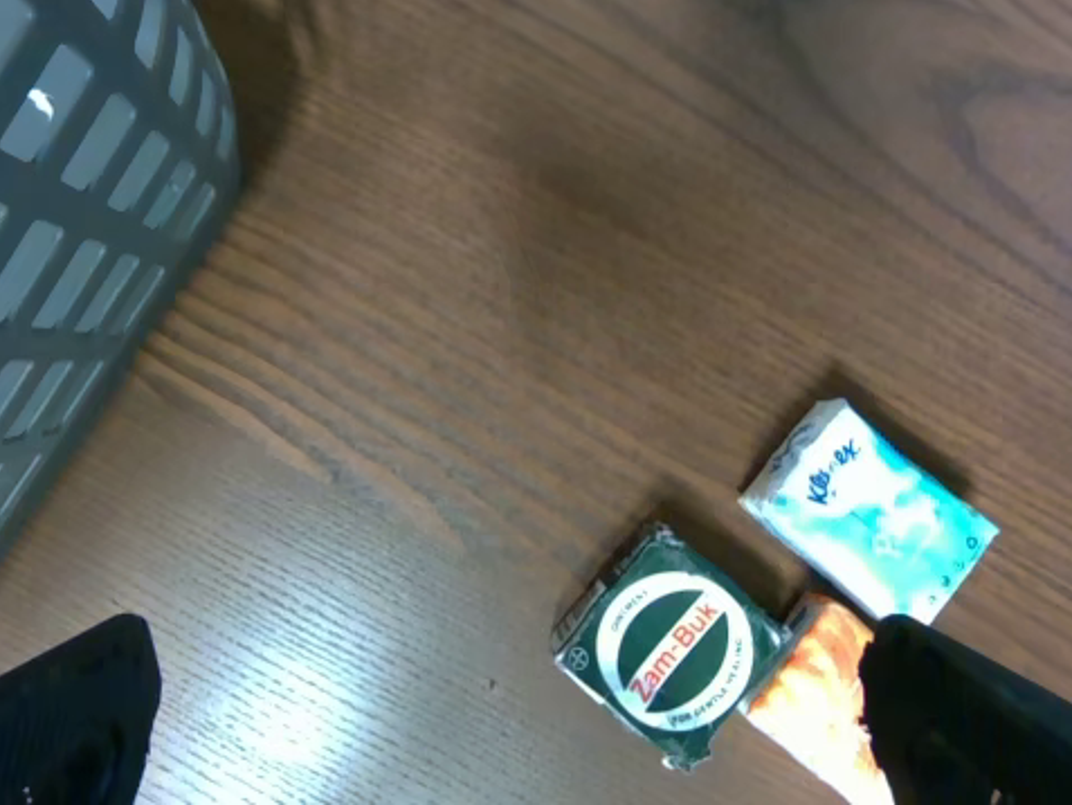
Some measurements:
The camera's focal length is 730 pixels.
(1) What's the minimum gripper opening that fits around the green Zam-Buk tin? In inches, please. Number only.
Solution: 2.6
(2) Work out how far the green Zam-Buk tin is from the camera's viewpoint. In inches, please. Number only.
Solution: 10.3
